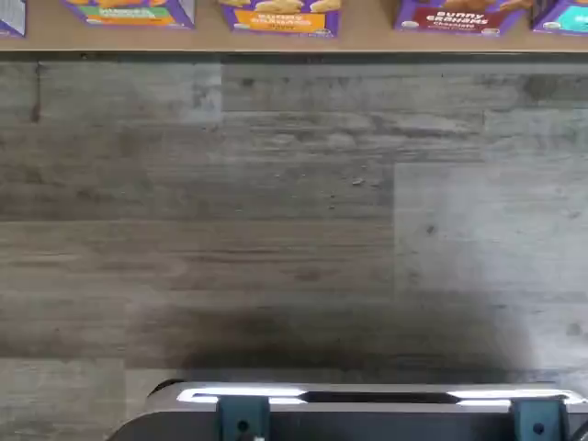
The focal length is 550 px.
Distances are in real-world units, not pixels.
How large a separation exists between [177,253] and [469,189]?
42.9 centimetres

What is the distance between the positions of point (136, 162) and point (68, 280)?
0.198 m

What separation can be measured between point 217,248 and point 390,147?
28.9 cm

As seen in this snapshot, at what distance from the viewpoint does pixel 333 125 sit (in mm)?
794

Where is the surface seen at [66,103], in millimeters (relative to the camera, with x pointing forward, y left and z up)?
(804, 339, 183)

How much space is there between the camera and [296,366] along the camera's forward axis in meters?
0.800

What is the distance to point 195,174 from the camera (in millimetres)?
800

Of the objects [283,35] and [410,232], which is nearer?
[283,35]

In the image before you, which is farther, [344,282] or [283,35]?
[344,282]

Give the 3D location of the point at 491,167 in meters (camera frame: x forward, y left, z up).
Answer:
(0.789, -0.268, 0.089)

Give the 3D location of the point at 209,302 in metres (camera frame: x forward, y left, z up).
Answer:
(0.802, 0.134, -0.104)

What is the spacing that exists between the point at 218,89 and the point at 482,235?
0.432m

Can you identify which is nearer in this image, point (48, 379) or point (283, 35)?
point (283, 35)

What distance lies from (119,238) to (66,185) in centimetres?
10.9

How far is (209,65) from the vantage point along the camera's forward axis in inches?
31.41

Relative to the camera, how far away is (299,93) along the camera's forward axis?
0.795 meters

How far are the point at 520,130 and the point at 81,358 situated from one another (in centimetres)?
70.9

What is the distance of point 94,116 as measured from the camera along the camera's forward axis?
0.803 m

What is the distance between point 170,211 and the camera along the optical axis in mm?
802

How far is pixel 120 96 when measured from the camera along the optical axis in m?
0.802

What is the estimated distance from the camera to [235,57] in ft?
2.612
